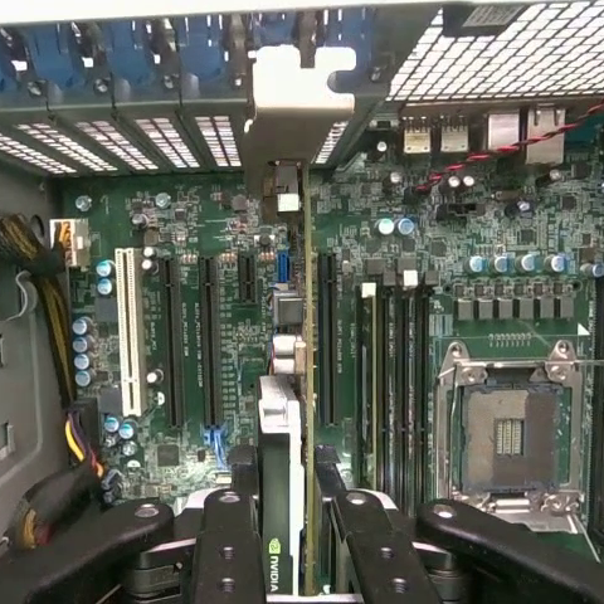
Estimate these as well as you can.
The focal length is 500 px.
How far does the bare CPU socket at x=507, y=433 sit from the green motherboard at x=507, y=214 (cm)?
Straight line: 11.6 centimeters.

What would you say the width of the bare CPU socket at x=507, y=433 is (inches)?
2.0 inches

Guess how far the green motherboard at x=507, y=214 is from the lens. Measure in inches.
10.0 inches.

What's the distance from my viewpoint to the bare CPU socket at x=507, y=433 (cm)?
I'd say 26.2 centimeters.

